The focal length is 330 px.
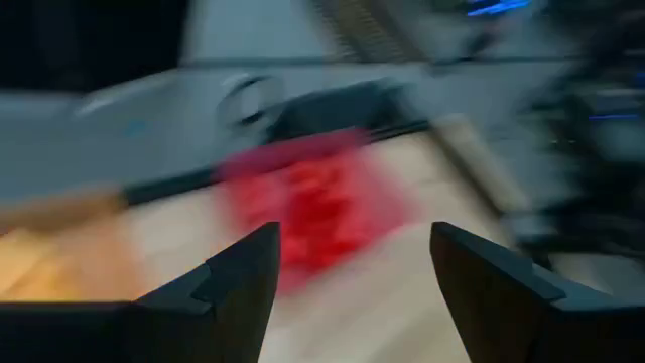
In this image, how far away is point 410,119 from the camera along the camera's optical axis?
0.73m

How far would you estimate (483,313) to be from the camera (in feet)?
0.25

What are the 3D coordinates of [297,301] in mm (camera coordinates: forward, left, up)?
(398, 33, -143)

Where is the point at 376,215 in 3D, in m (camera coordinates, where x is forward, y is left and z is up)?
(0.522, -0.082, -0.049)

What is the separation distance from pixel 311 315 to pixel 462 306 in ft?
1.12

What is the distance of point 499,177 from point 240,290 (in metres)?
0.81

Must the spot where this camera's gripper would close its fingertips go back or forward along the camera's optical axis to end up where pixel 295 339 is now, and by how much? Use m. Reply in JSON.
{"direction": "forward", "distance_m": 0.265}

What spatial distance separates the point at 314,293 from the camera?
1.358 ft

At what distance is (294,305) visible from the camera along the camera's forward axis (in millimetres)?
395

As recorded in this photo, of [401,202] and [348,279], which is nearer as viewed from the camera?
[348,279]

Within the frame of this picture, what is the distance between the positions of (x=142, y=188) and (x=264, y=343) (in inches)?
8.77

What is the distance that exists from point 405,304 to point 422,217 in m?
0.17

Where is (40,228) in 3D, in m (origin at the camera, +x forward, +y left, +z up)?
(0.309, 0.272, -0.042)

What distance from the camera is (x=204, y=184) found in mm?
418

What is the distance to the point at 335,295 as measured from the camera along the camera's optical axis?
0.42 metres

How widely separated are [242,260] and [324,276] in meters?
0.37

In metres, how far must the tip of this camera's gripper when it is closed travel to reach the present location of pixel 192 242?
0.32

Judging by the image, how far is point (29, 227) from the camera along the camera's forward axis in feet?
0.99

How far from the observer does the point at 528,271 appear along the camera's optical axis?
70 mm

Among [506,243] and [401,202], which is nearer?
[401,202]

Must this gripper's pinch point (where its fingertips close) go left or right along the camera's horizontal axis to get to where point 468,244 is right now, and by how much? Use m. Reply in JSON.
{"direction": "right", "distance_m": 0.028}

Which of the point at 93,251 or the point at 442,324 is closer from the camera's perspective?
the point at 93,251

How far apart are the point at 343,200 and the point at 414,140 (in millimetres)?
269

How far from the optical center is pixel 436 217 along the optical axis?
1.944ft

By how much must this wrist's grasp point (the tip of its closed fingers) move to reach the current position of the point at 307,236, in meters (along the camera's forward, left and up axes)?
(0.330, 0.033, -0.051)

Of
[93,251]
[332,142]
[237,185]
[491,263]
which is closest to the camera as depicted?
[491,263]

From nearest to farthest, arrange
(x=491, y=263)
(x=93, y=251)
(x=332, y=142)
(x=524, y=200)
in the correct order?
1. (x=491, y=263)
2. (x=93, y=251)
3. (x=332, y=142)
4. (x=524, y=200)
